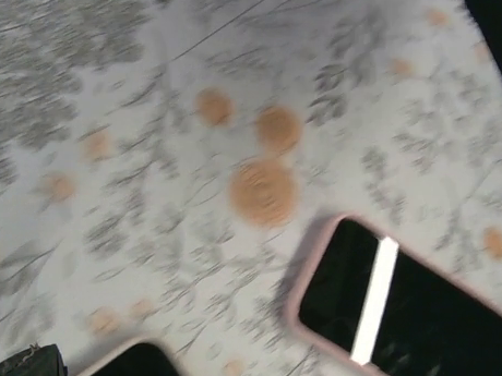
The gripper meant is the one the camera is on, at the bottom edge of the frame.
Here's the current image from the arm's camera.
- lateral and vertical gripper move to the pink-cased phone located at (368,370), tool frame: right by 1.8 inches, down by 4.6 inches
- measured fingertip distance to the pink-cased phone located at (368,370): 6.8 inches
